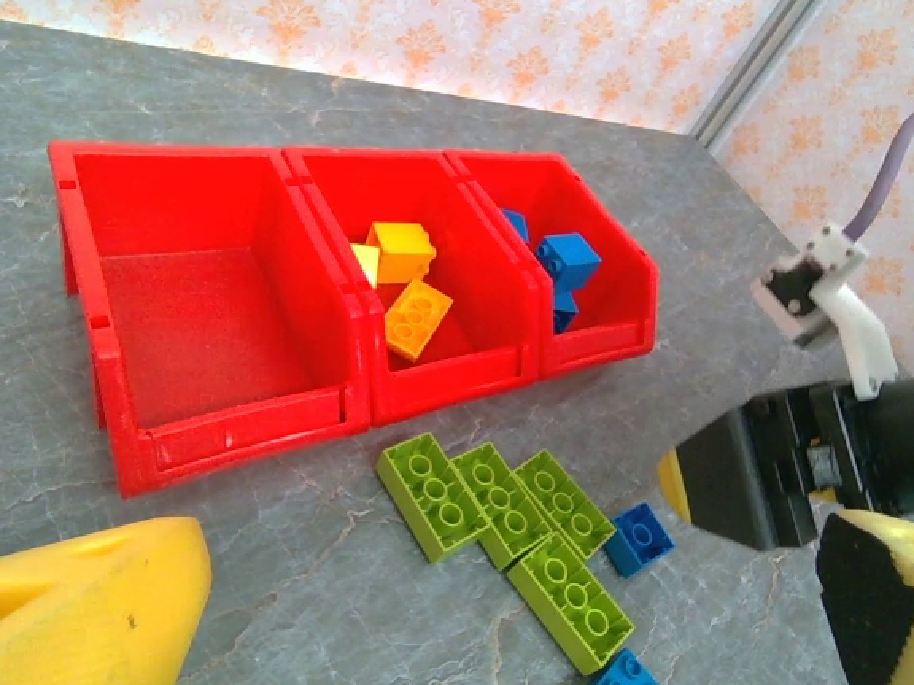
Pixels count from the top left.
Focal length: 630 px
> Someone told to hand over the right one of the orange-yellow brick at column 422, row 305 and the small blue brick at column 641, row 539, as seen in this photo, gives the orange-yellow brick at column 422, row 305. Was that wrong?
yes
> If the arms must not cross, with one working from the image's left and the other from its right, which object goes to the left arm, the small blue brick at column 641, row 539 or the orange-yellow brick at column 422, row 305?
the orange-yellow brick
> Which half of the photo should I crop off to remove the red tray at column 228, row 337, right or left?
left
